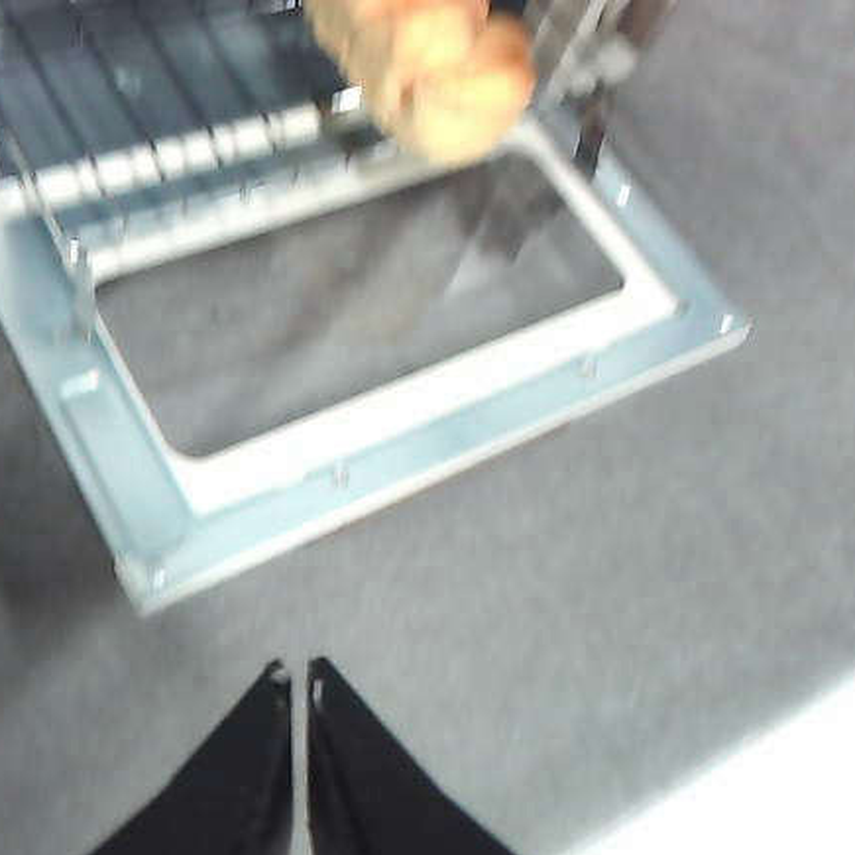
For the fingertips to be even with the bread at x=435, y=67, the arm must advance 0.23 meters.
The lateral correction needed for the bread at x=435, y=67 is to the right.
